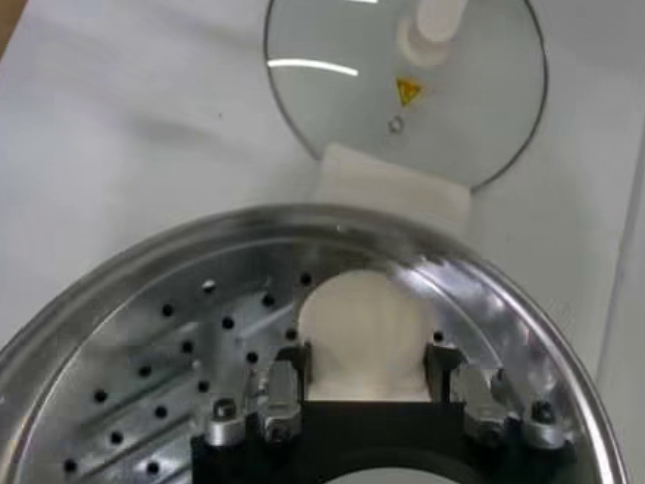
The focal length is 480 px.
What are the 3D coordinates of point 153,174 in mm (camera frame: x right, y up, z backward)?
(-145, 58, -422)

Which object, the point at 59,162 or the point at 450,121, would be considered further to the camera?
the point at 450,121

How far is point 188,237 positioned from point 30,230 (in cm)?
27.0

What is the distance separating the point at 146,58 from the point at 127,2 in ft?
0.183

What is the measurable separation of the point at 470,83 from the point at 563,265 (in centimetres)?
20.4

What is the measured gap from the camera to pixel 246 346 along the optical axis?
27.0 cm

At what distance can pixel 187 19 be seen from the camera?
445 mm

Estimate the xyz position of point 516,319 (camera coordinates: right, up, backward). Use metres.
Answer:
(0.092, -0.037, -0.224)

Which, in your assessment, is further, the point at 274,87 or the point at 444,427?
the point at 274,87

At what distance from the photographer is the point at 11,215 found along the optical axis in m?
0.402

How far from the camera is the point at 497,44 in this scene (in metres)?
0.484

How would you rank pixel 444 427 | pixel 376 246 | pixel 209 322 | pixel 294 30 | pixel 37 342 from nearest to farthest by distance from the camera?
pixel 444 427, pixel 37 342, pixel 376 246, pixel 209 322, pixel 294 30

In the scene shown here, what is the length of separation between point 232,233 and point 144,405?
0.382 feet

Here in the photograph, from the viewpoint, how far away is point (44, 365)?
0.723ft

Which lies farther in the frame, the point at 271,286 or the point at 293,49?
the point at 293,49

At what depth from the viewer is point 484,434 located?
143 millimetres

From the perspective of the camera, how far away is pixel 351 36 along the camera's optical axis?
1.522 feet

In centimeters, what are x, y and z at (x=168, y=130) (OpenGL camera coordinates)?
(-13.5, 9.8, -42.9)

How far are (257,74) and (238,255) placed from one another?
23.7 cm

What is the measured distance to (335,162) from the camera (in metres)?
0.245

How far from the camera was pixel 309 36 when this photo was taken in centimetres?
45.8

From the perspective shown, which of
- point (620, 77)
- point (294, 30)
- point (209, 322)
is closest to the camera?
point (209, 322)

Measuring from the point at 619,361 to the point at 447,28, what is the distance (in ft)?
1.130
